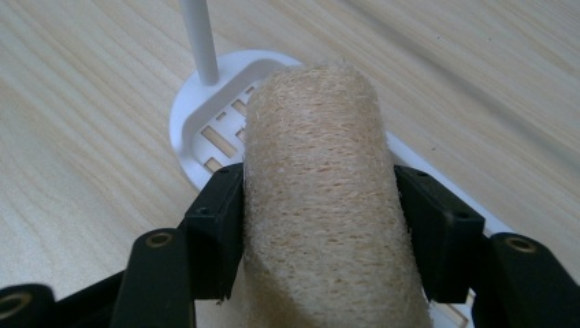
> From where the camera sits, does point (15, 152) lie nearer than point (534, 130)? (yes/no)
yes
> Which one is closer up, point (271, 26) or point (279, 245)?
point (279, 245)
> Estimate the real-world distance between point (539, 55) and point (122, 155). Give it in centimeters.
approximately 22.3 centimeters
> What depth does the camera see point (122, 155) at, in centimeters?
approximately 12.0 centimeters
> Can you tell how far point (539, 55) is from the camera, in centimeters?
approximately 16.8 centimeters
